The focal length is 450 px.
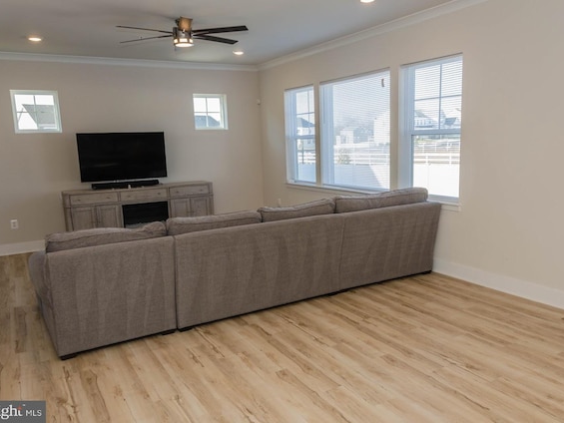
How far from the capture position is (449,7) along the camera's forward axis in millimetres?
4065

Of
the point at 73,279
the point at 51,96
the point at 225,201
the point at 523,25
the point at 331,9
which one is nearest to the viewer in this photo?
the point at 73,279

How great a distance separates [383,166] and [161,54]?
11.1 feet

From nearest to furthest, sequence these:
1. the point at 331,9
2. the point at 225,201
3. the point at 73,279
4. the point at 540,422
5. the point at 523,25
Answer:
the point at 540,422 → the point at 73,279 → the point at 523,25 → the point at 331,9 → the point at 225,201

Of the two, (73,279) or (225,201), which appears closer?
(73,279)

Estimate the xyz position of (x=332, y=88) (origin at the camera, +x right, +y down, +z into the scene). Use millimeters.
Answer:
(680, -1643, 5922)

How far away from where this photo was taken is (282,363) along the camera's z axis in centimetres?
278

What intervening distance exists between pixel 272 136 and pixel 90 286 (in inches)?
189

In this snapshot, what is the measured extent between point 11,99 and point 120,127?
1338 mm

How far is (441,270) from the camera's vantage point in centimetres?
448

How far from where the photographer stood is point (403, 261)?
14.0ft

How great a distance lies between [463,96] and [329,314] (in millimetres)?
2360

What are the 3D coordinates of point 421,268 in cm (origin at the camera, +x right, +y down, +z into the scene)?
(140, 58, 443)

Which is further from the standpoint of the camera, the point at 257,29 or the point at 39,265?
the point at 257,29

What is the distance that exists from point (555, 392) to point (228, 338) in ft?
6.66

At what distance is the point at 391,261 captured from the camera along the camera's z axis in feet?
13.7

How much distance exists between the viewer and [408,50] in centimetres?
457

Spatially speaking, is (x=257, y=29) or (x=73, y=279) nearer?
(x=73, y=279)

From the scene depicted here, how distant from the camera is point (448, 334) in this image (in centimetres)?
308

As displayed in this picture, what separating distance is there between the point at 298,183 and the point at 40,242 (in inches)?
146

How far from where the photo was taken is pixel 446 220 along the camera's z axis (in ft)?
14.4

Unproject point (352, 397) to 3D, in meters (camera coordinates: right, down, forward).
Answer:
(0.38, 0.99, 2.37)

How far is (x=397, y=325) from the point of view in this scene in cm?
328
